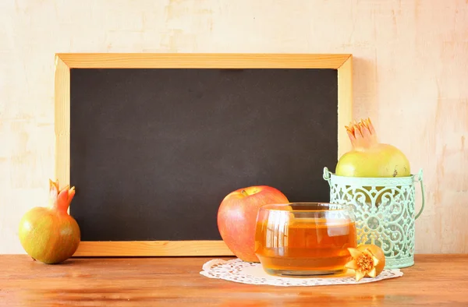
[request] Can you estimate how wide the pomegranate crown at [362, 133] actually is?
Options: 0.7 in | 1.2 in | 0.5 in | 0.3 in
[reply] 1.2 in
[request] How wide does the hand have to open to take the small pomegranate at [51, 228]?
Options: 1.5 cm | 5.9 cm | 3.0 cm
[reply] 5.9 cm
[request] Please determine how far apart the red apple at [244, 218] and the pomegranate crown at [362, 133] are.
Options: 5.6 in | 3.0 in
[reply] 5.6 in
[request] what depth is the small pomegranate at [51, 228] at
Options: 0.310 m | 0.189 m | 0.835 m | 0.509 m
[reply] 0.835 m
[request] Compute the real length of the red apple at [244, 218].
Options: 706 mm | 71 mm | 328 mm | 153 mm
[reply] 71 mm
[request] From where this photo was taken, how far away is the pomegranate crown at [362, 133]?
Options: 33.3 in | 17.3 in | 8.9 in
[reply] 33.3 in
